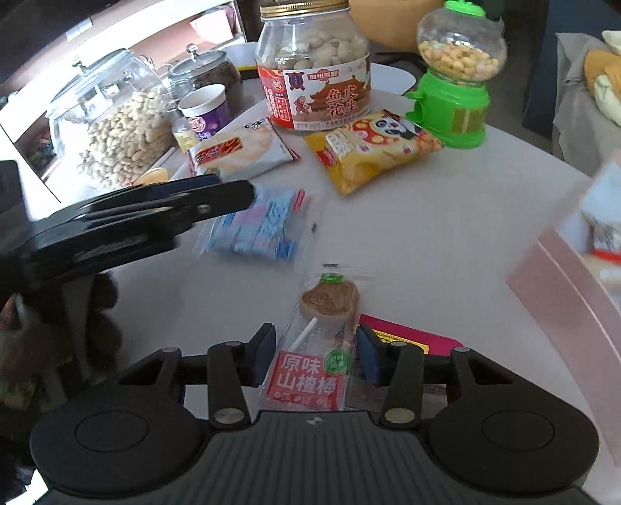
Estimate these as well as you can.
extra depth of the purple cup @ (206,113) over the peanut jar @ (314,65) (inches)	6.5
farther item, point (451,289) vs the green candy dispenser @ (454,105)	green candy dispenser @ (454,105)
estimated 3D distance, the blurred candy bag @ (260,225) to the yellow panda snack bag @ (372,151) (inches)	4.1
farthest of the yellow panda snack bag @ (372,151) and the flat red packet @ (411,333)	yellow panda snack bag
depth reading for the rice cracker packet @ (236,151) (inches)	9.8
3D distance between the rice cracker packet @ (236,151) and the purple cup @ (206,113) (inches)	7.8
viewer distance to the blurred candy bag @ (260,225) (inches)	8.1
